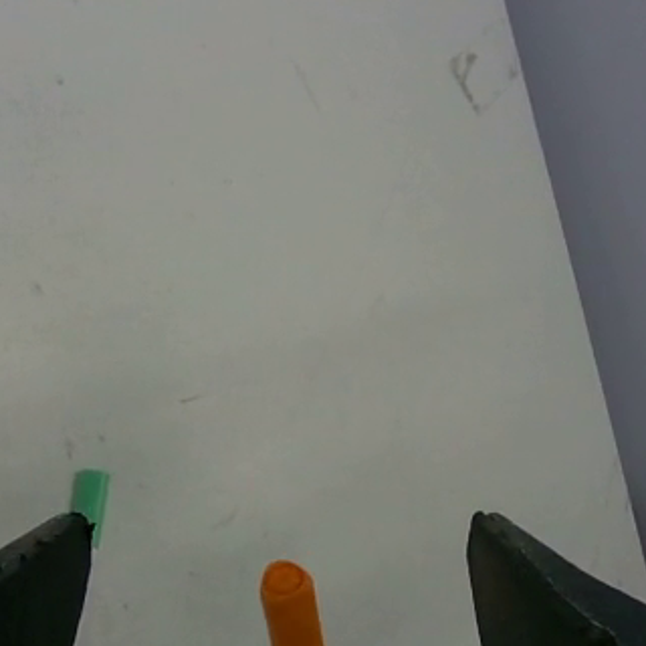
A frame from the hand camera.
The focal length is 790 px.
In a straight line, how far is the orange-capped pen at <289, 604> from the fingertips? Report lengths in centimetres. 4.0 centimeters.
